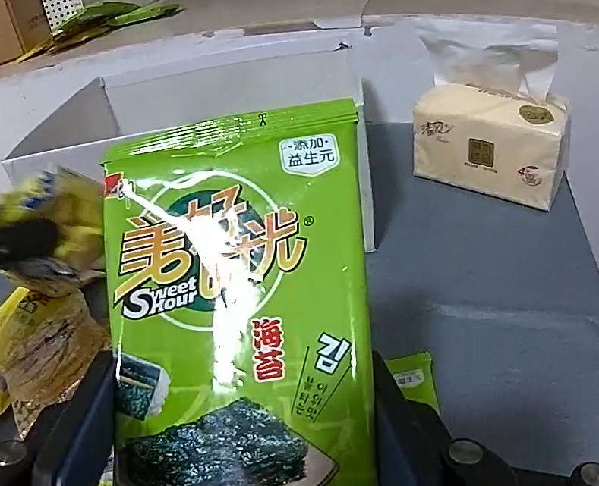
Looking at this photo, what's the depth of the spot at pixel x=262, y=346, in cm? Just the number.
10.5
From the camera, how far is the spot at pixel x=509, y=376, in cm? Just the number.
24.8
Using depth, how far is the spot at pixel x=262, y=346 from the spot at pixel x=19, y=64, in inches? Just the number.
32.7
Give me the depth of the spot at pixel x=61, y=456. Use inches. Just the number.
2.8
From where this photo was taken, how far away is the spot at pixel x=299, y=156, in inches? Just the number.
4.7
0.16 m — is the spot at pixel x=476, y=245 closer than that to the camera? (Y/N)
N.
